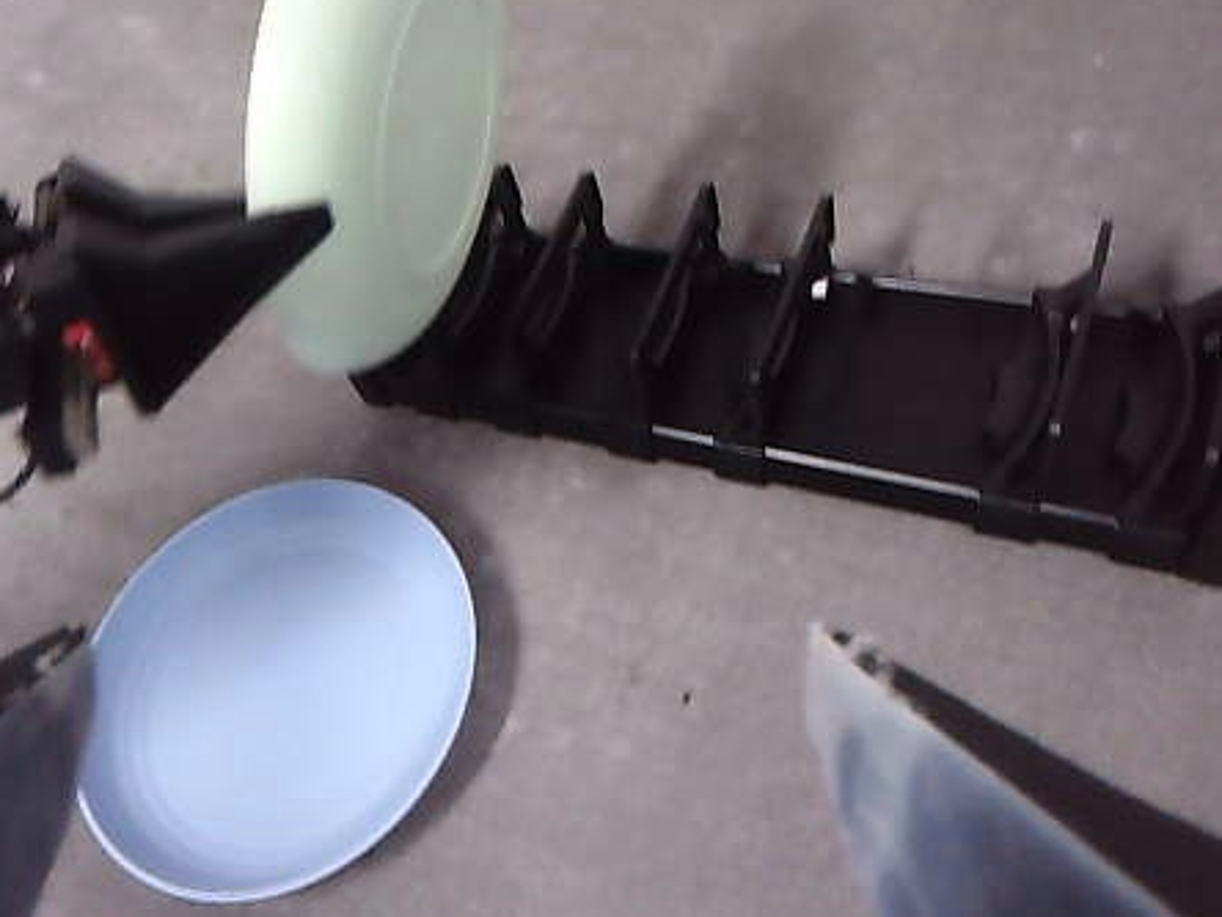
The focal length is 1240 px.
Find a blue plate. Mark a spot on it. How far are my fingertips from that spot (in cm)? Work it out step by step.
Where the fingertips would meet: pixel (475, 660), depth: about 13.4 cm
Blue plate: pixel (284, 651), depth: about 58.8 cm
Forward = object depth - fingertip depth = 58.8 - 13.4 = 45.4 cm
Right of the fingertips: about -9.1 cm
Down from the fingertips: about 8.4 cm
Distance = sqrt(forward^2 + right^2 + down^2) = sqrt(45.4^2 + (-9.1)^2 + 8.4^2) = 47.1 cm
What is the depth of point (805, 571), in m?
0.532
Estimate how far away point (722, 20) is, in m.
0.736
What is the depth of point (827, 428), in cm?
55.6
